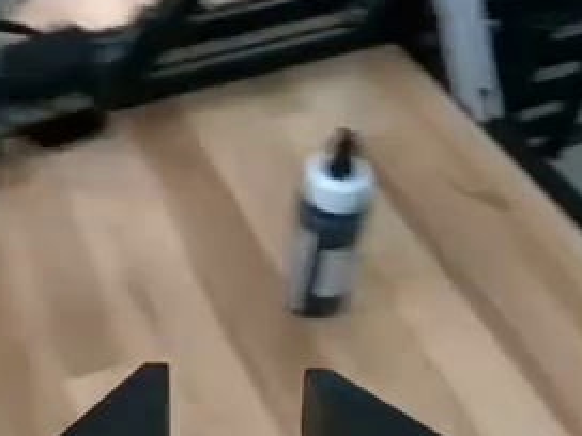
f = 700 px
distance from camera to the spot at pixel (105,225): 415 millimeters
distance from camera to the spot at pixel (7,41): 264 millimeters
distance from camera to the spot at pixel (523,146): 496 millimeters
